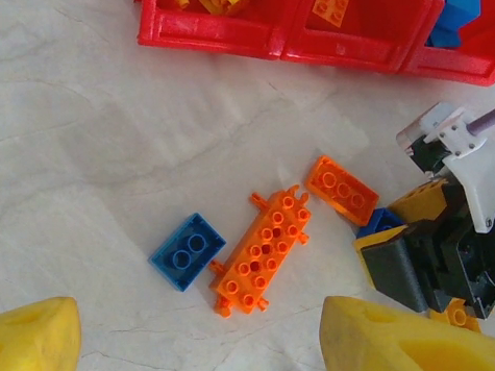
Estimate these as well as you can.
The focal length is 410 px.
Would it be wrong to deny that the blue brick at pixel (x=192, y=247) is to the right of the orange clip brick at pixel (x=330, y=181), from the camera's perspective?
No
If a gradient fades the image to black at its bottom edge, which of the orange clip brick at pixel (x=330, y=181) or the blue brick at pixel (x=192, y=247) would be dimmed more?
The blue brick
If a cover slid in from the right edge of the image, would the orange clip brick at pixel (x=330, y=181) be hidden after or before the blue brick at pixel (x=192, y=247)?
Before
